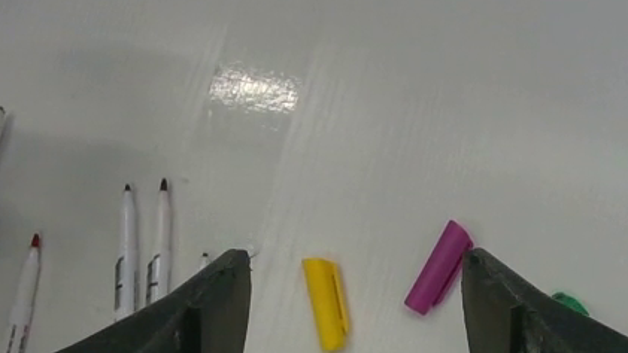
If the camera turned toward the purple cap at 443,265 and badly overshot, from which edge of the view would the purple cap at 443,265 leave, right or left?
Left
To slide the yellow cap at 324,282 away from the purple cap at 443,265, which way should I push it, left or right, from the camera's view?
Left
